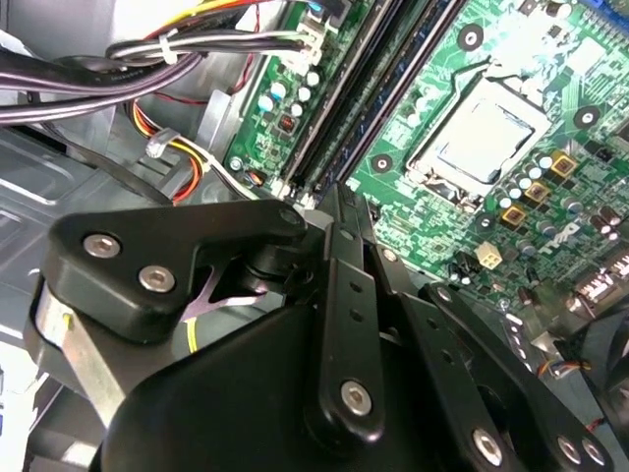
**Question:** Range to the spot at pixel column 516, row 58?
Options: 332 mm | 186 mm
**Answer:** 186 mm

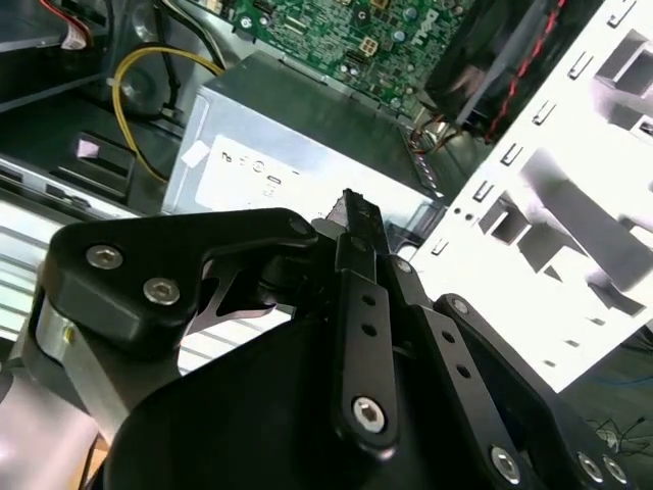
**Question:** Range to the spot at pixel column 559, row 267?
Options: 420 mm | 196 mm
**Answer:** 420 mm

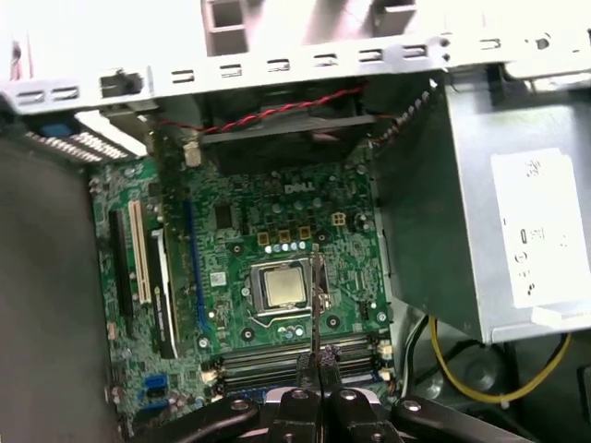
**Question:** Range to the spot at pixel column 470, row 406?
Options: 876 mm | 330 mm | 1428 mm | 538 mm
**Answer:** 330 mm

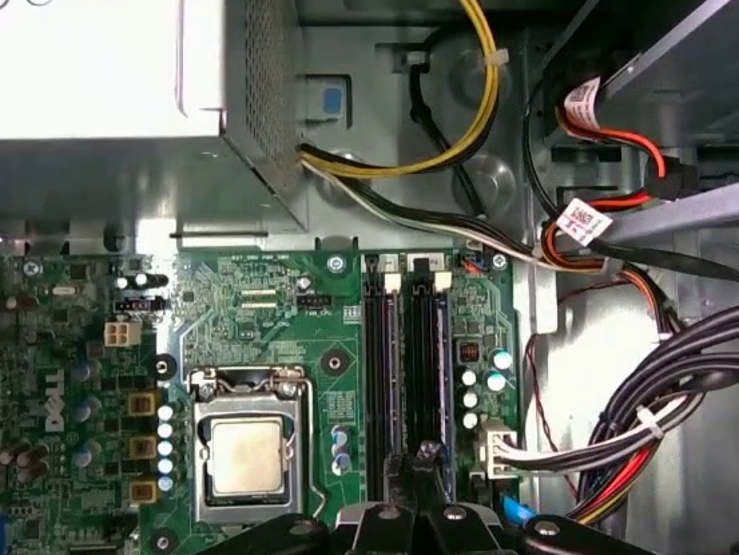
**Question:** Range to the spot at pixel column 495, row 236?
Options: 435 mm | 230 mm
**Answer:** 230 mm

